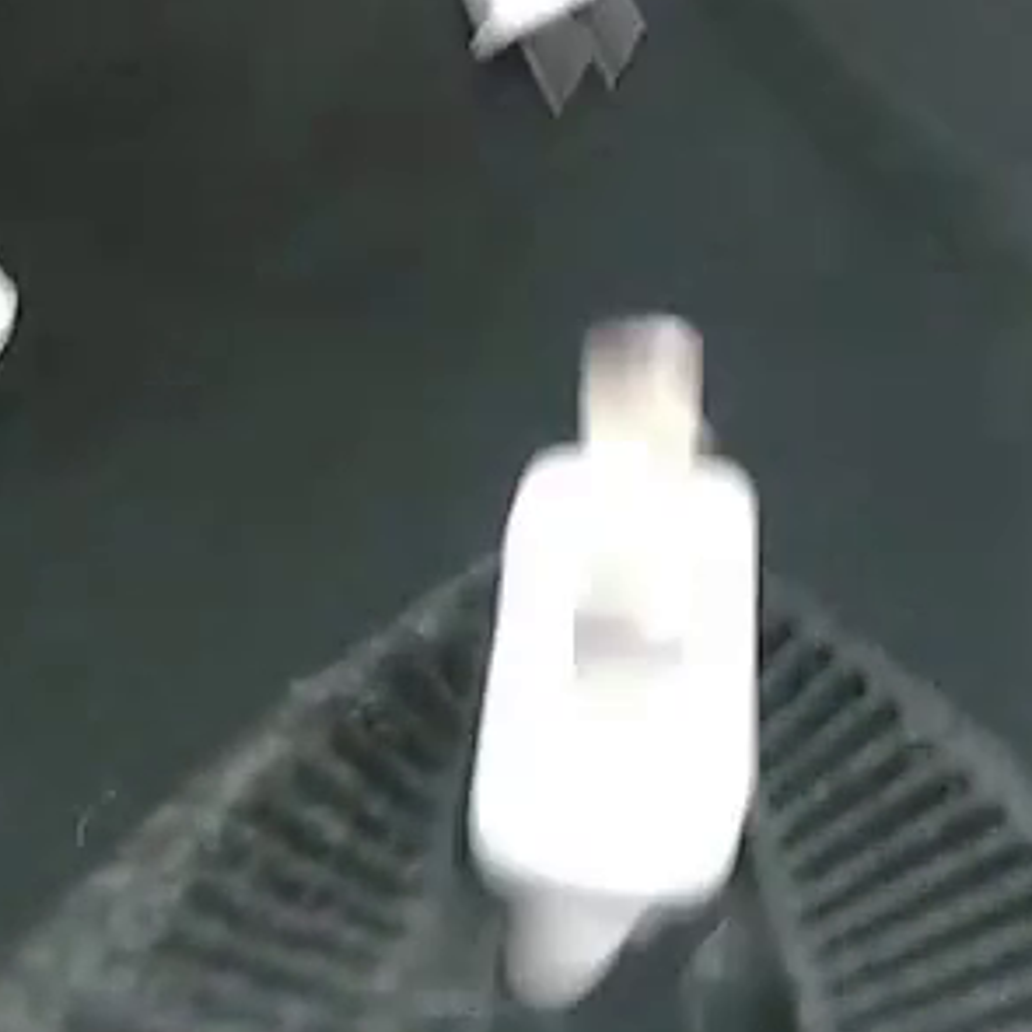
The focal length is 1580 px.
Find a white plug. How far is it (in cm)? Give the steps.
Position in the image: (624, 718)
Endpoints: (495, 646), (752, 682)
Size in the image = sqrt((752 - 495)^2 + (682 - 646)^2) = 260 px
Actual size ≈ 1.7 cm
Distance from the camera = focal length * actual size / size in the image = 1580 * 1.7 / 260 = 10.3 cm
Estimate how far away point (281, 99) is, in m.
0.26
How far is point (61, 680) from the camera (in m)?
0.23
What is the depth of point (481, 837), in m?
0.10
